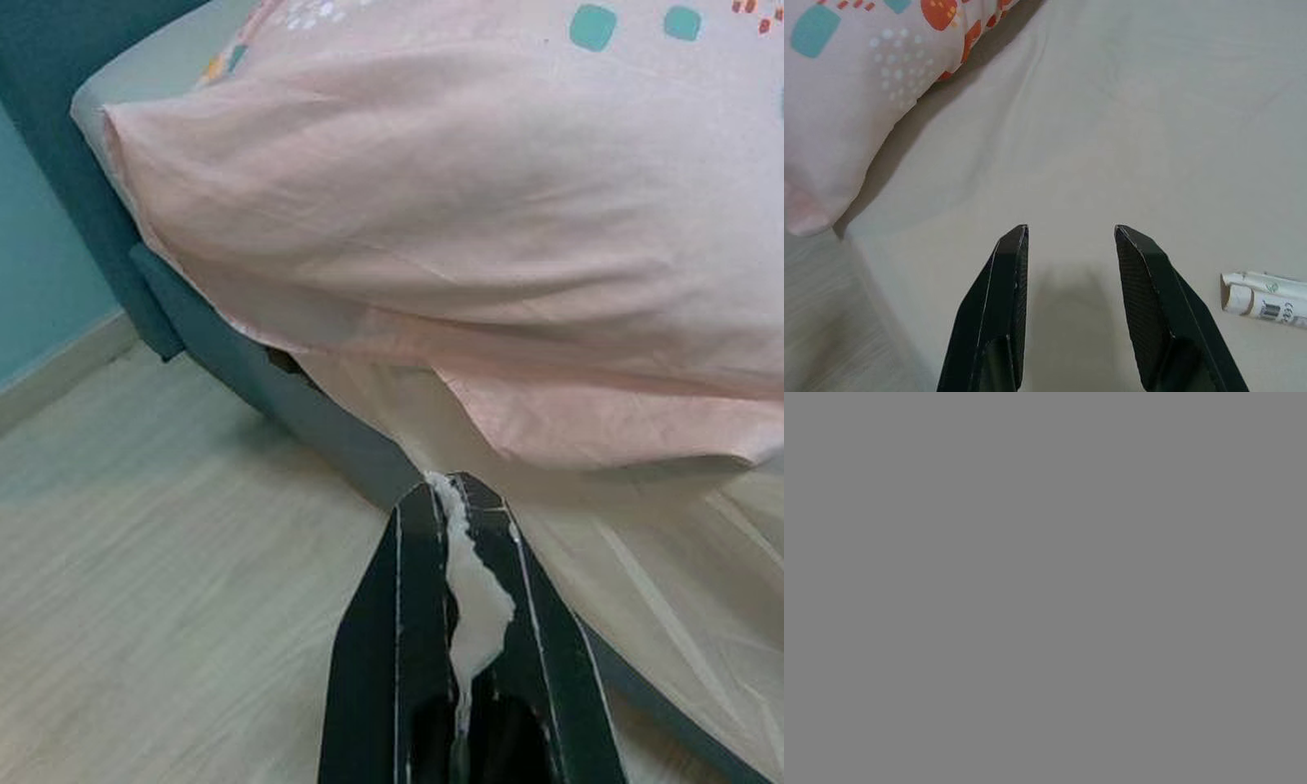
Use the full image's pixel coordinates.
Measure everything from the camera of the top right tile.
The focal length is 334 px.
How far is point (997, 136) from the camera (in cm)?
33.1
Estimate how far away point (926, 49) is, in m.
0.292
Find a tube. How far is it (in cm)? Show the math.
Position in the image: (1266, 298)
Opposite edges: (1260, 319), (1269, 275)
Size in the image = sqrt((1269 - 1260)^2 + (319 - 275)^2) = 45 px
Real size: about 3.1 cm
Depth = focal length * real size / size in the image = 334 * 3.1 / 45 = 23.0 cm
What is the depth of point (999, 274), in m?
0.081
